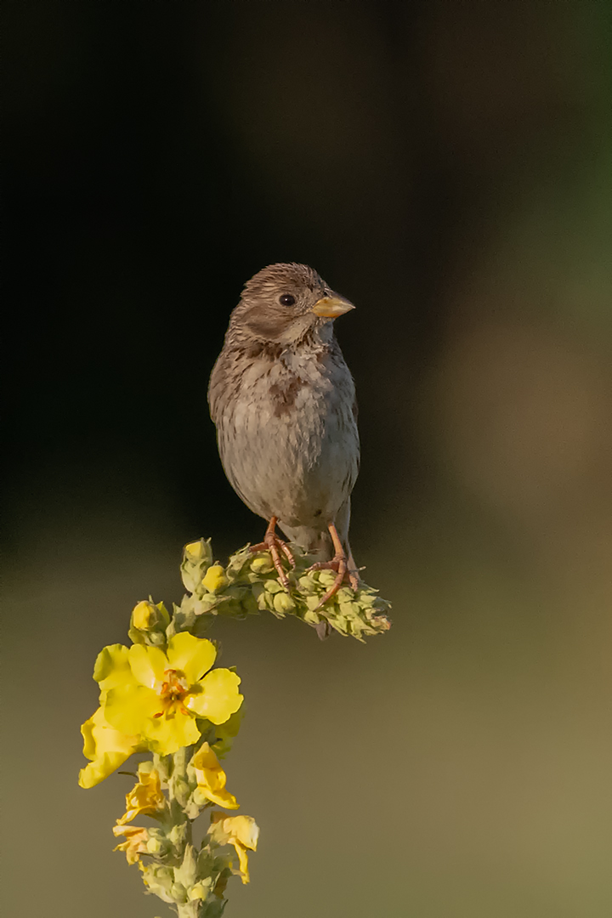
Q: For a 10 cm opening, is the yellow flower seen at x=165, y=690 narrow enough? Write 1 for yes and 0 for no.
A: 1
